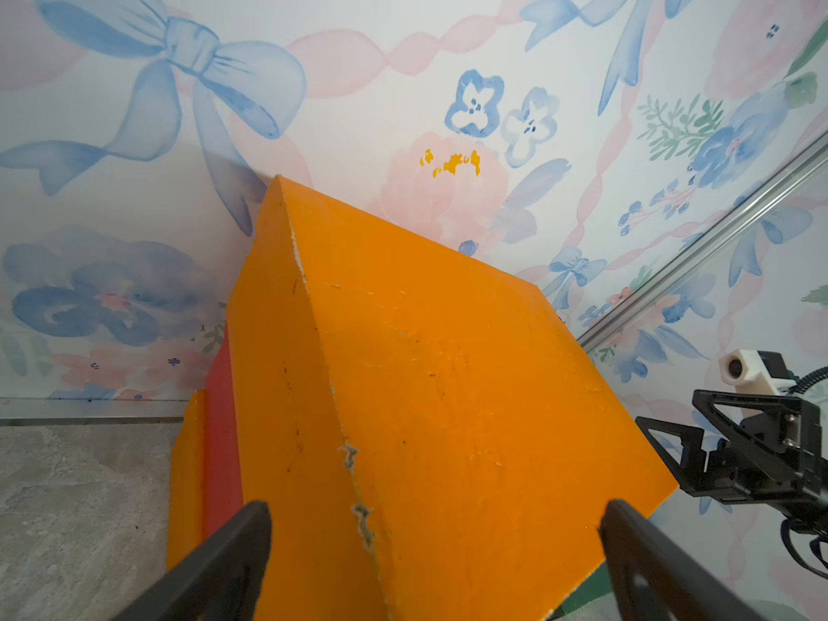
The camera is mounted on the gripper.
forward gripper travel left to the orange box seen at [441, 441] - 0.059 meters
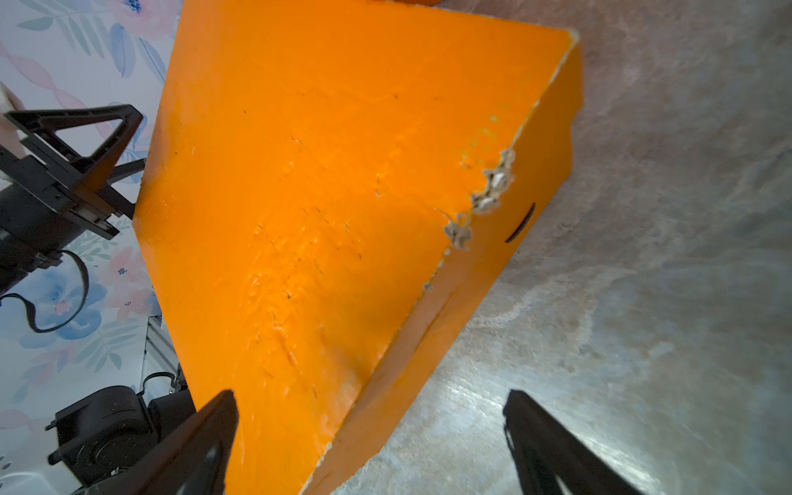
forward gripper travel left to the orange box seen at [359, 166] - 0.055 meters
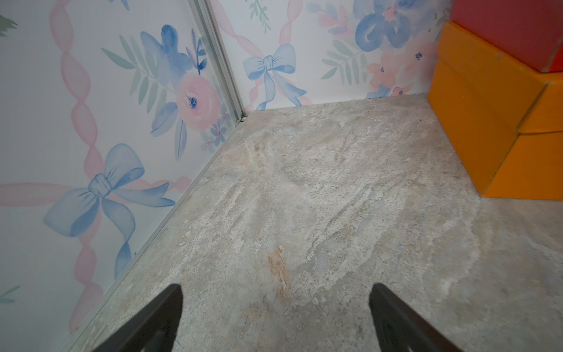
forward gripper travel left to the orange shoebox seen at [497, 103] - 0.144 meters
